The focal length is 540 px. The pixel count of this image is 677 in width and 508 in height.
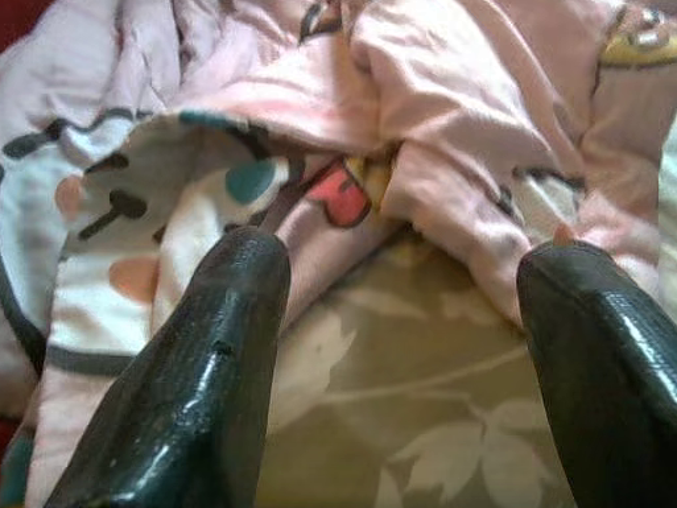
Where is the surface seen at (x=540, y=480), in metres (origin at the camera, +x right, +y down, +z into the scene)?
(0.097, 0.109, 0.253)

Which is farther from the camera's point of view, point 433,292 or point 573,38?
point 573,38

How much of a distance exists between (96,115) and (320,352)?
8.19 inches

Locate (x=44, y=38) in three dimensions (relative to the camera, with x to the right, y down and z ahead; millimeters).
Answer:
(-209, -153, 376)

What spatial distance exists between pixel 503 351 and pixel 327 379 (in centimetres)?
8.8

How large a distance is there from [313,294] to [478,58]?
170mm

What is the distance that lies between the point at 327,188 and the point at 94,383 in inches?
5.72

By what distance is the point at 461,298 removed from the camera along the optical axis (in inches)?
10.83

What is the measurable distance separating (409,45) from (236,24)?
0.235 meters

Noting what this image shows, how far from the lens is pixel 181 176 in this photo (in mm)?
288

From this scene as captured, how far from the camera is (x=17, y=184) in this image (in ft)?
0.949

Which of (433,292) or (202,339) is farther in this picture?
(433,292)

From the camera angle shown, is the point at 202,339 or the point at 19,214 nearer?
the point at 202,339

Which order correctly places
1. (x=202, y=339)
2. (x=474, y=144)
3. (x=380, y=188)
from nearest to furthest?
(x=202, y=339) → (x=474, y=144) → (x=380, y=188)

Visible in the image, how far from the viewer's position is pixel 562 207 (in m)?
0.283

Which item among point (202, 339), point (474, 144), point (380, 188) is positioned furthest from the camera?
point (380, 188)

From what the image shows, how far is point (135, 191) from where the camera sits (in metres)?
0.285

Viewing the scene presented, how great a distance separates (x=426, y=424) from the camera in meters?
0.259

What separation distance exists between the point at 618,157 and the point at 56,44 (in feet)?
1.258

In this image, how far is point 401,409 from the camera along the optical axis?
0.857 feet

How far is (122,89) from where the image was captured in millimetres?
360

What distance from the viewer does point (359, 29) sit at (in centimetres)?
32.2

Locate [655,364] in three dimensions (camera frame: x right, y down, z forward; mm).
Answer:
(37, 13, 60)
